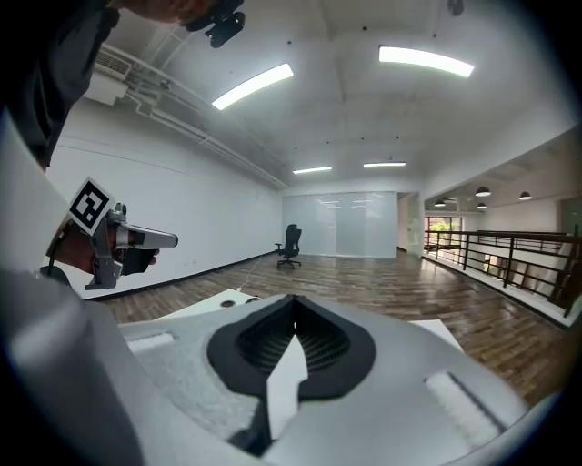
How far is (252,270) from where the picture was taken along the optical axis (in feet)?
9.728

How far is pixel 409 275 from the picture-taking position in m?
2.281

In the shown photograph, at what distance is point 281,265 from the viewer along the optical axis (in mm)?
3412

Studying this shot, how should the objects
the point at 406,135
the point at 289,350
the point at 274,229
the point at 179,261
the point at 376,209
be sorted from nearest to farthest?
the point at 289,350 → the point at 179,261 → the point at 406,135 → the point at 376,209 → the point at 274,229

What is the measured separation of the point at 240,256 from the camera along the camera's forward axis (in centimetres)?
344.7

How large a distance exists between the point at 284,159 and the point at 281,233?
8.501 ft

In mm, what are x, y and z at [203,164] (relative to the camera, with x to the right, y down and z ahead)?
(-1838, -1331, 2312)

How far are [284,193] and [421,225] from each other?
4661mm

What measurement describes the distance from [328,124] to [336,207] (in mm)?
2437

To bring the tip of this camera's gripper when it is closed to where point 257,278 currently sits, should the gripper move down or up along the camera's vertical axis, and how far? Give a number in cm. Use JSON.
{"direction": "down", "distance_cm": 87.7}

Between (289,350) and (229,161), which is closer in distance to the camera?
(289,350)

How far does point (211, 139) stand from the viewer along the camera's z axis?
1.900 meters

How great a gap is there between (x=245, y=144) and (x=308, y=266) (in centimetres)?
349.0

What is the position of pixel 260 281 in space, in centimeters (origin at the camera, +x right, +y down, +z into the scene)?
(-62.8, 93.6, 239.8)

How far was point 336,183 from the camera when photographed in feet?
14.056

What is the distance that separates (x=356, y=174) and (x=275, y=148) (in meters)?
2.637

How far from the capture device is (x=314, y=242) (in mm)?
4556

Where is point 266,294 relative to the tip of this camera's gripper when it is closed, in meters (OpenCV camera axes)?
(-0.412, 0.904, 1.829)

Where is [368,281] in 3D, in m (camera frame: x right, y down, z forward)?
(1.333, 0.923, 2.233)

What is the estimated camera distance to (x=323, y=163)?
4303mm

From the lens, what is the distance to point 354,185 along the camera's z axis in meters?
4.082

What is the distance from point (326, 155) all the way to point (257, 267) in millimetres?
3823

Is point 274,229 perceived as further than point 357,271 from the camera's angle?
Yes

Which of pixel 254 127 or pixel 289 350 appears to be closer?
pixel 289 350

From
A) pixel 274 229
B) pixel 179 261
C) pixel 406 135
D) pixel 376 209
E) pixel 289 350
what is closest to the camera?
pixel 289 350

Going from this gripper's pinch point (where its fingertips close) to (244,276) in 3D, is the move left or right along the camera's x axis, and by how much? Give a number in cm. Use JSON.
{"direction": "left", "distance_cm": 101.9}

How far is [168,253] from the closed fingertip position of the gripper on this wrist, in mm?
2762
